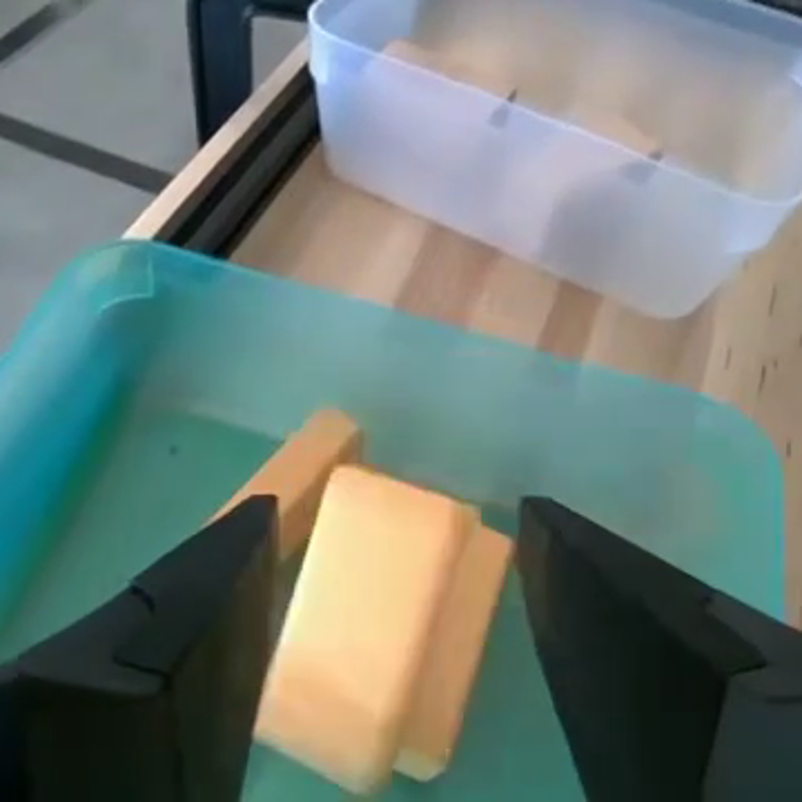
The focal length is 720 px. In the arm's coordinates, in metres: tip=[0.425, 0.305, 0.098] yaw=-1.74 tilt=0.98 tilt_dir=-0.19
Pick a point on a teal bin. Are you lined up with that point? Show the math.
Teal bin: pixel (72, 446)
Going straight down, the gripper lands at: (372, 705)
Error right in the picture ≈ -0.088 m
Error up in the picture ≈ 0.065 m
Picture right, in the arm's axes = (cos(yaw), sin(yaw)) = (cos(-1.74), sin(-1.74)) = (-0.168, -0.986)
Picture up, in the arm's axes = (-sin(yaw), cos(yaw)) = (0.986, -0.168)
Move = error right × picture right + error up × picture up = -0.088 × (-0.168, -0.986) + 0.065 × (0.986, -0.168) = (0.079, 0.076) m
New position = tip + move = (0.425, 0.305) + (0.079, 0.076) = (0.504, 0.381) m
Distance to move = √(0.079² + 0.076²) = 0.110 m
Lined up (within 0.02 m)? 0.110 ≥ 0.02, so no
